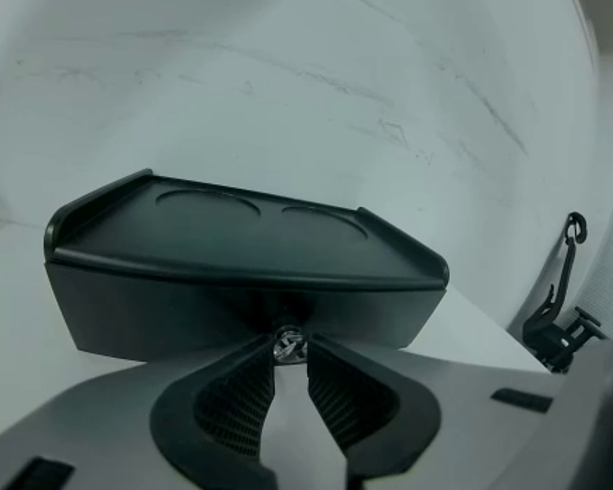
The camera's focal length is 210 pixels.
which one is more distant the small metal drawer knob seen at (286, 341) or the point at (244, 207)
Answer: The point at (244, 207) is deeper.
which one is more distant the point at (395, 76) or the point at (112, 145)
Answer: The point at (395, 76) is deeper.
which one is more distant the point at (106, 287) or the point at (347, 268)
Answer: The point at (347, 268) is deeper.
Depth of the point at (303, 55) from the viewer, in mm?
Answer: Roughly 155 mm from the viewpoint.
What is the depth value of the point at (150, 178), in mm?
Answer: I'd say 153 mm.
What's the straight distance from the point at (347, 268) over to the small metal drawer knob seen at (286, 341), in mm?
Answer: 53 mm
